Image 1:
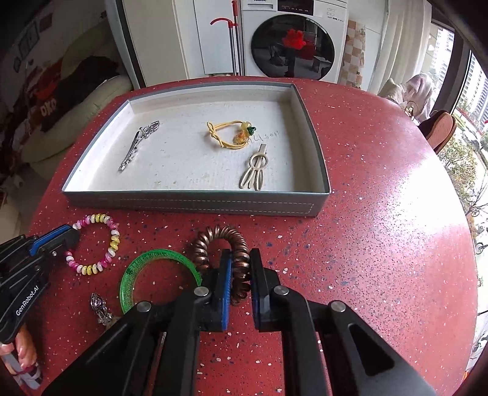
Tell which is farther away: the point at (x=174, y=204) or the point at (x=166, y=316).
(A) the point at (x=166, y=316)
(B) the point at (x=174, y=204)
B
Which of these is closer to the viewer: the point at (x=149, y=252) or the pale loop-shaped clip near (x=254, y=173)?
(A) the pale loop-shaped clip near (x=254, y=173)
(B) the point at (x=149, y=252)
B
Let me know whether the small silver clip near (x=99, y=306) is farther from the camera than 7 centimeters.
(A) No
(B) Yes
B
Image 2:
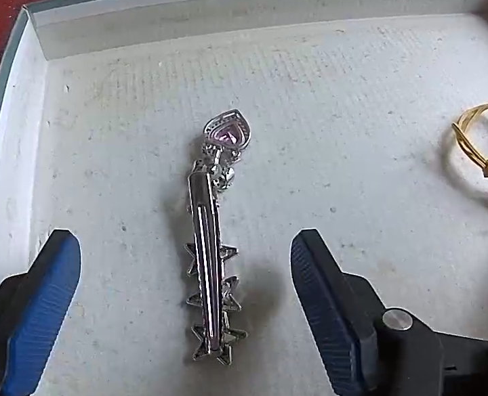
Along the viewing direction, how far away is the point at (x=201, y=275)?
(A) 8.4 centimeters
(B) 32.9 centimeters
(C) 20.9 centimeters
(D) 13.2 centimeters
D
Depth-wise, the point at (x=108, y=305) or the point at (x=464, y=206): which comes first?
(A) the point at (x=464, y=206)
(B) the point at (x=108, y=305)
B
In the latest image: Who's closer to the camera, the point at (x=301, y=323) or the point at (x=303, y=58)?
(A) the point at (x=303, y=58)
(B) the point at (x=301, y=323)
B
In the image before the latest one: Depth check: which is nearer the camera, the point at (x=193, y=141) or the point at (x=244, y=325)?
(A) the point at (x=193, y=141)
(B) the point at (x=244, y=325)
B
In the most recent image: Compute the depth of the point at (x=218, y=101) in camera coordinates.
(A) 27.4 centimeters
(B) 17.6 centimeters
B
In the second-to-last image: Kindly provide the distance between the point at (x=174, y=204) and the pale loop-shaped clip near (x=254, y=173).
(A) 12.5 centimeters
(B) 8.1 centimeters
B
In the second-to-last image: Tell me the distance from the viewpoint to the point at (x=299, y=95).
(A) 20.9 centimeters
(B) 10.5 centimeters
A
